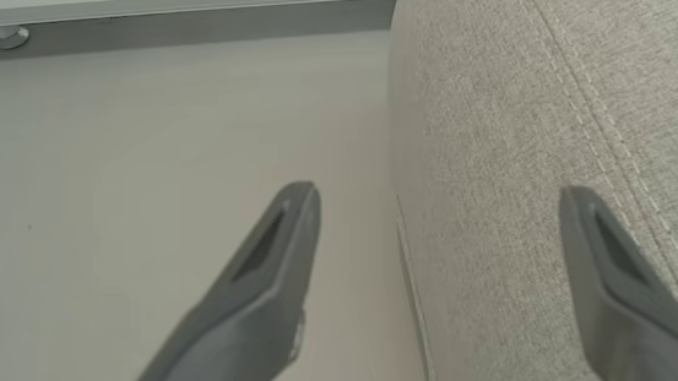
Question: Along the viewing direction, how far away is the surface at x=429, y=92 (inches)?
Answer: About 11.0 in.

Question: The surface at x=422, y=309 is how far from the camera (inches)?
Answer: About 13.4 in.

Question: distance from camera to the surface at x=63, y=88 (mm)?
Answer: About 693 mm.

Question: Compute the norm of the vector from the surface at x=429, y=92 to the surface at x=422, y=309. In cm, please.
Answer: About 12.8 cm.

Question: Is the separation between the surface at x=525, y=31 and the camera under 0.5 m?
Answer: Yes.

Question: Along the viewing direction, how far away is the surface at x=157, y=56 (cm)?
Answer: About 71.5 cm.

